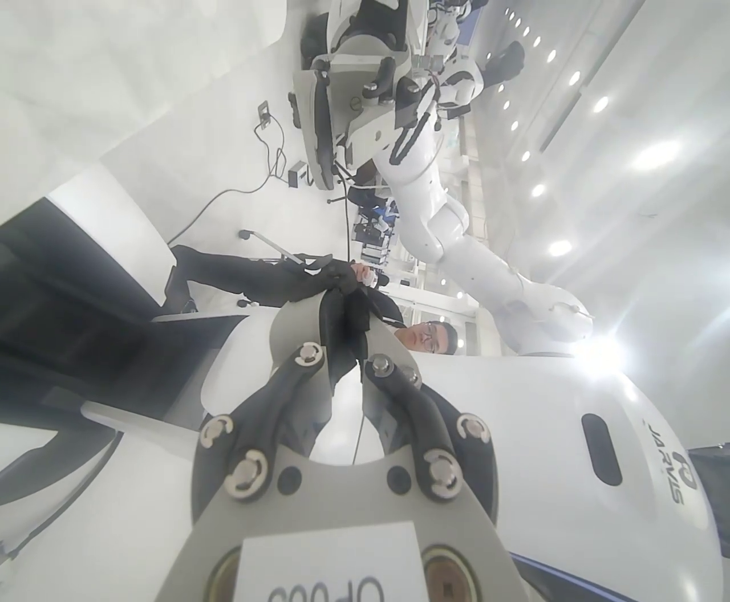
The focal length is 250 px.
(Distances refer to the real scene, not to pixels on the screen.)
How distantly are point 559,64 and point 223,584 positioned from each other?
6841mm

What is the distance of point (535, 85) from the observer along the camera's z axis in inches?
184.79

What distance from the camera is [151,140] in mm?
943

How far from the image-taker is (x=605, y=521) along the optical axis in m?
0.247

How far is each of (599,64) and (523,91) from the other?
1.309 metres

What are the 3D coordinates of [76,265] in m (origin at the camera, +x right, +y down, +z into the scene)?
(-0.508, -0.062, 0.470)

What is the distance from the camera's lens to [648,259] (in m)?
3.288

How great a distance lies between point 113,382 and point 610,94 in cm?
606.9

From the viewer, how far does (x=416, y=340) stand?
3.896ft

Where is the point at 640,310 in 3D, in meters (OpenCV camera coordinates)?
(3.763, 0.148, 3.304)

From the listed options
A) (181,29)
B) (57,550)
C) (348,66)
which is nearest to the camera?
(348,66)

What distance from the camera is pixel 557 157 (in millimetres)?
4360

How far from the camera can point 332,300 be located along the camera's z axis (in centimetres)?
12.5

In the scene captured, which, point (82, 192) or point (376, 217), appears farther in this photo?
point (376, 217)

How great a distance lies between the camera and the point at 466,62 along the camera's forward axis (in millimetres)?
1667

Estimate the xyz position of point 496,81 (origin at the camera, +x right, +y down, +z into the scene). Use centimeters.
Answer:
(98.3, -147.3, 172.1)

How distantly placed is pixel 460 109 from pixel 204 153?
174.4cm

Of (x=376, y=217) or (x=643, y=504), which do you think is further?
(x=376, y=217)

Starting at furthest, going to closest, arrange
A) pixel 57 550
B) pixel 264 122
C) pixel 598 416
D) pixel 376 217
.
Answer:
1. pixel 376 217
2. pixel 264 122
3. pixel 57 550
4. pixel 598 416

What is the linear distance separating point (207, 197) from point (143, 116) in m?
1.210

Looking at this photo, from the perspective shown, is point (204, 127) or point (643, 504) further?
point (204, 127)

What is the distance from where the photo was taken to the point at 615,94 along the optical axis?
357.5cm

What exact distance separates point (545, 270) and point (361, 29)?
18.354 ft
